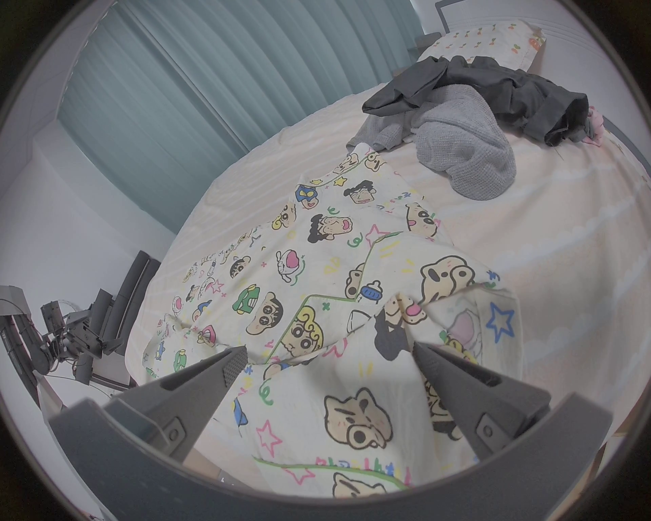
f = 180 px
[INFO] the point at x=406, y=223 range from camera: 158 mm
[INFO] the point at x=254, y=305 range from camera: 214 mm
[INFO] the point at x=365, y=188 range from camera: 230 mm
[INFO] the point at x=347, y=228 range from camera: 209 mm
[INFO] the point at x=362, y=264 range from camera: 171 mm
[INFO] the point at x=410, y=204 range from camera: 171 mm
